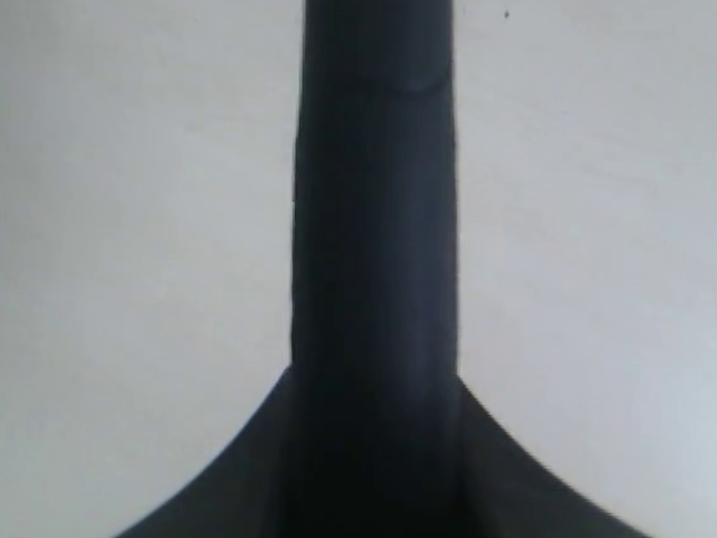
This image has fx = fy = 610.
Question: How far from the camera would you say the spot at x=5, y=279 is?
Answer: The depth is 216 mm.

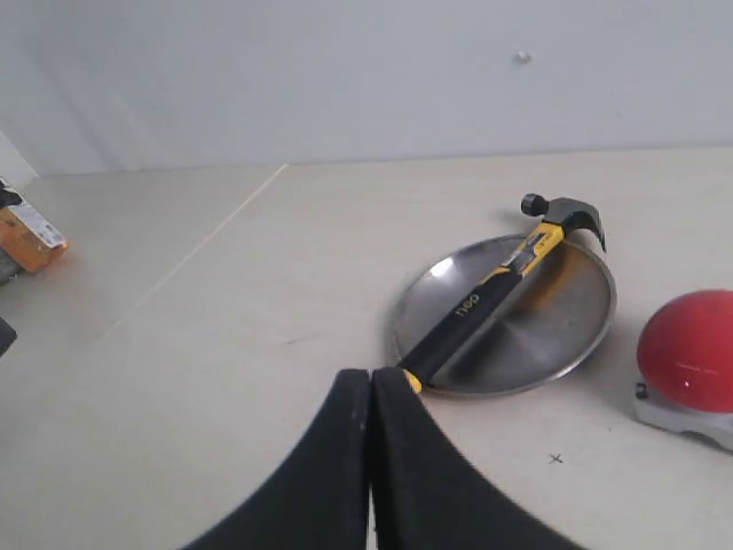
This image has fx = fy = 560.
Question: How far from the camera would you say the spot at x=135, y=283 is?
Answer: The depth is 892 mm.

